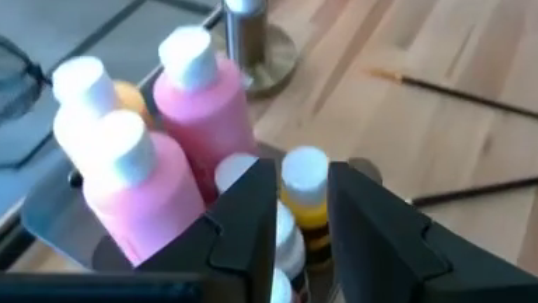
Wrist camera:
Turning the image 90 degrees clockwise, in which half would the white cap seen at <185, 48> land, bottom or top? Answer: Top.
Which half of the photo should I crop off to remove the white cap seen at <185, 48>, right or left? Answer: Left.
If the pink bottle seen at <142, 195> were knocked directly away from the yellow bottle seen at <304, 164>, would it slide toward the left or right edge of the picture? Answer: Left.
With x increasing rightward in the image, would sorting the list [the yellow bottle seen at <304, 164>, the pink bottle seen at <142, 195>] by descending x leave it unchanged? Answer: Yes.
